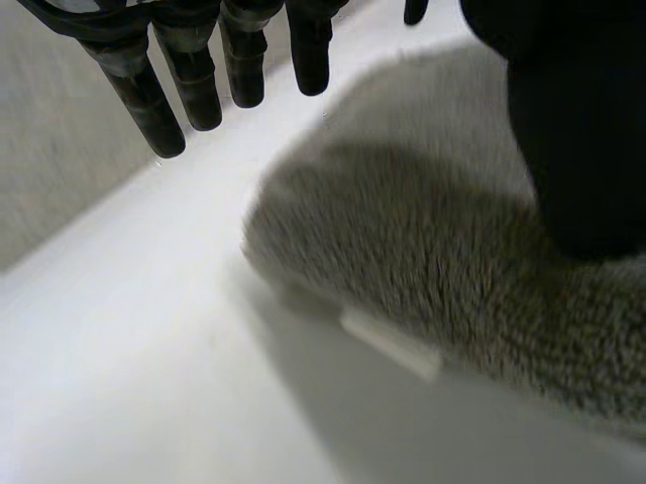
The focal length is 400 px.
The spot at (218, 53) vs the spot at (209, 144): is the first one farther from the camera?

Yes

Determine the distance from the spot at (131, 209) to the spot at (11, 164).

28.2 cm

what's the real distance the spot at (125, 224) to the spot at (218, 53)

37.8 cm

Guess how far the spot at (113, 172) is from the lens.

63.3 cm

